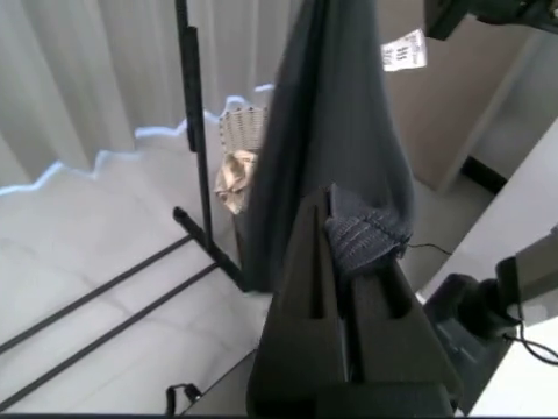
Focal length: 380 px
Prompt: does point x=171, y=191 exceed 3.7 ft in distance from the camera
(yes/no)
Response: yes

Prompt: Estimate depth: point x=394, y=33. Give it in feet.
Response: 4.6 ft

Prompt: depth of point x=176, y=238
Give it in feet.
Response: 4.3 ft

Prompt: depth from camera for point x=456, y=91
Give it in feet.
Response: 4.4 ft

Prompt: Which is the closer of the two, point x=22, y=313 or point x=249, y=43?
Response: point x=22, y=313

